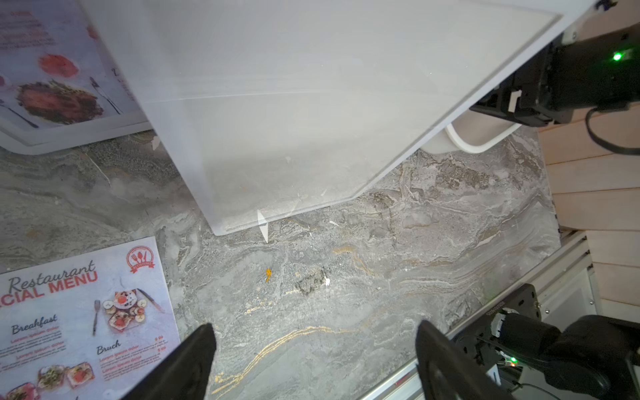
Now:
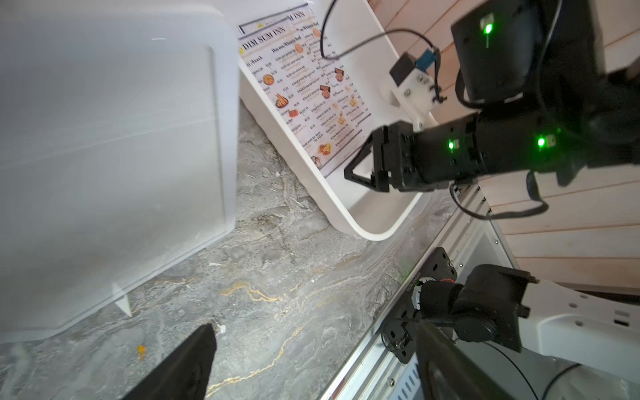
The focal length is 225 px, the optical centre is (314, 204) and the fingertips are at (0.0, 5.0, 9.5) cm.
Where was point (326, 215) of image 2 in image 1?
[432, 212]
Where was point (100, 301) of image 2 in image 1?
[249, 222]
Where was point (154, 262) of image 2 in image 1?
[289, 204]
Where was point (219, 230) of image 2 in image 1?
[342, 194]
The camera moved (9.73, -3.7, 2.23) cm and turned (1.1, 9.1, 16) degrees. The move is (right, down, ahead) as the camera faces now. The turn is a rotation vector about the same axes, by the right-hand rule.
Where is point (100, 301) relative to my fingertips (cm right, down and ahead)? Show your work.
Same point in image 1: (249, 222)
Lens distortion: small
With the camera's turn undone = (249, 222) rotated by (-1.1, -9.1, -16) degrees = (217, 251)
Disparity in x = 217 - 100 = 117 px
Pixels from centre = 217 - 314 = -97 px
Depth = (focal length × move right - pixels from centre × move ahead) / disparity = (225 × 9.73 - (-97) × 2.23) / 117 = (2189.25 - (-216.31)) / 117 = 2405.56 / 117 = 20.6 cm
Right of the camera ≈ -19.7 cm
Down from the camera ≈ 8.4 cm
Offset = (right, down, depth) - fingertips = (-19.7, 8.4, 20.6) - (0.0, 5.0, 9.5) = (-19.7, 3.4, 11.1) cm
If I closed now, would that point be between the fingertips? no
